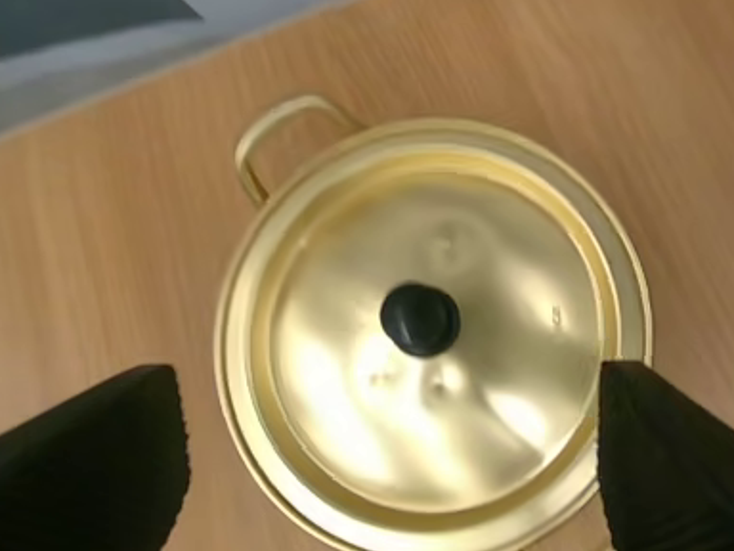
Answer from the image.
> Assess if the knob near (421, 318) is at a larger distance from the camera than the spot at (385, 146).
No
> What's the depth of the spot at (121, 146) in this frame? I need it in centimeters. Round it.
43 cm
> Quick one: how much further out is the spot at (650, 261) than the spot at (564, 251)? I need it in centimeters. Round it.
5 cm
> Depth reading at the spot at (371, 299)? I need it in centimeters. Round it.
31 cm
> In this image, is the spot at (385, 534) over 68 cm away from the camera?
No
> please estimate depth for the spot at (555, 213)
I need it in centimeters. Round it.
29 cm
> The spot at (385, 534) to the knob near (421, 318), how far? I need it in centimeters. Round it.
8 cm
